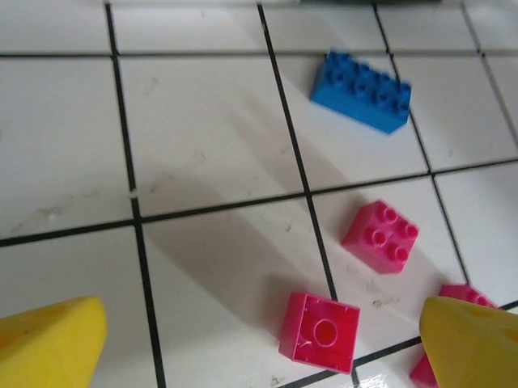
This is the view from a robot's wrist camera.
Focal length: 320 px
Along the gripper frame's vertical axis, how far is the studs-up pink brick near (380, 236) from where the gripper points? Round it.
Shift 0.03 meters down.
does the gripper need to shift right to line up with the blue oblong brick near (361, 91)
Yes.
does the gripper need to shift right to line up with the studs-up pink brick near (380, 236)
Yes.
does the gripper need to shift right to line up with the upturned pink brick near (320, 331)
Yes.
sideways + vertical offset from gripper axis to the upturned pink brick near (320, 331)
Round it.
It's 0.03 meters right and 0.06 meters down.
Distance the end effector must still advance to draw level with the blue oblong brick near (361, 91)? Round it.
Estimated 0.14 meters.
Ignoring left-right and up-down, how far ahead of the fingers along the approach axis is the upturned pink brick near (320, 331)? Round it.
Approx. 0.04 meters.
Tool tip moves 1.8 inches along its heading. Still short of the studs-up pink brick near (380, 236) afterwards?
Yes.
